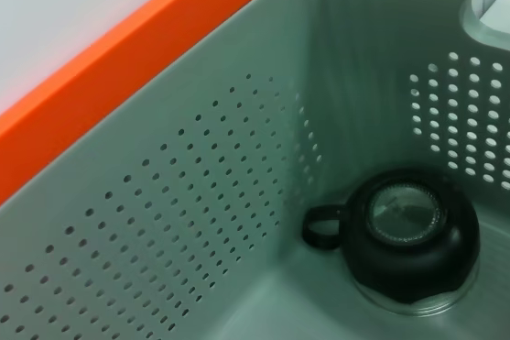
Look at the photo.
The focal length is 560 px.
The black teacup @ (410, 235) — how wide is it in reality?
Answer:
7.7 cm
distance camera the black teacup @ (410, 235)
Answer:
28.6 cm
